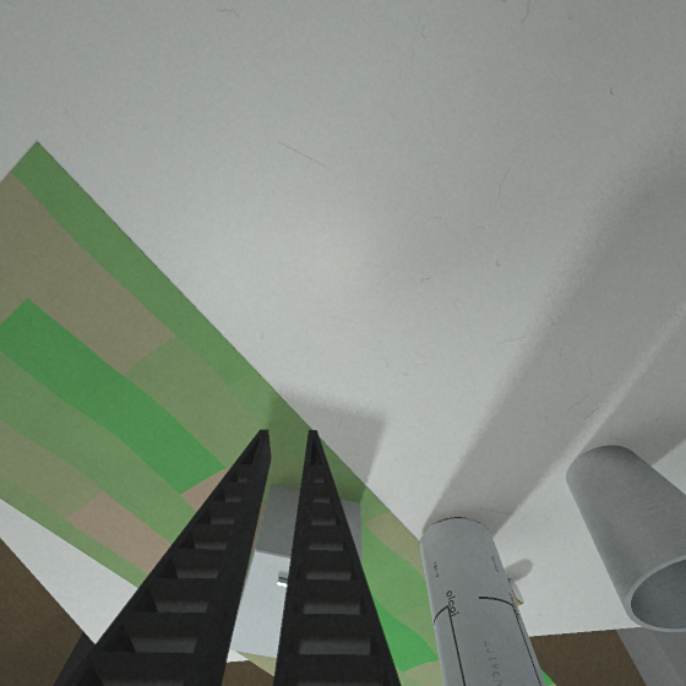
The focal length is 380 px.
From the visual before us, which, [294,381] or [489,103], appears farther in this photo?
[294,381]

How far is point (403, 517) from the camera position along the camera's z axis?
280 millimetres

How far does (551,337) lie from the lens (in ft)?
0.701

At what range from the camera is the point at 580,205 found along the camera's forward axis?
18.3cm

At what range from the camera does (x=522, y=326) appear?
21.1 centimetres

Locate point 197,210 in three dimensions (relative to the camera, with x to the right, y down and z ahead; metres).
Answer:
(-0.071, -0.065, 0.187)

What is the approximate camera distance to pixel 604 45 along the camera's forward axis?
0.155m

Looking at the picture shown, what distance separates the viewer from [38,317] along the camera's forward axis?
0.214 metres

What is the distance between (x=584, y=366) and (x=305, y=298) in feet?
0.541

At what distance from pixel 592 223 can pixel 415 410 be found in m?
0.136

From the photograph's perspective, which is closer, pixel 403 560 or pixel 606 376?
pixel 606 376

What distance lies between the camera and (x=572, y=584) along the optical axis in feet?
1.021

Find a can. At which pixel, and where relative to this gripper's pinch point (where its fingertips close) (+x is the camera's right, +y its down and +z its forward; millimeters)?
(474, 609), offset (94, 117, 87)

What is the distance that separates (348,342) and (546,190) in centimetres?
12.3

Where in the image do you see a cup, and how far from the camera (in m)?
(635,532), 0.194 m

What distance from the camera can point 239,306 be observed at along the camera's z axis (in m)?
0.209

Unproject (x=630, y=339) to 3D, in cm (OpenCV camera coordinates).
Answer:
(16.0, -0.2, 21.3)

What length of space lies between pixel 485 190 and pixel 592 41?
0.065 metres

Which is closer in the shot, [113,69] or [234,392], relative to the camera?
[113,69]
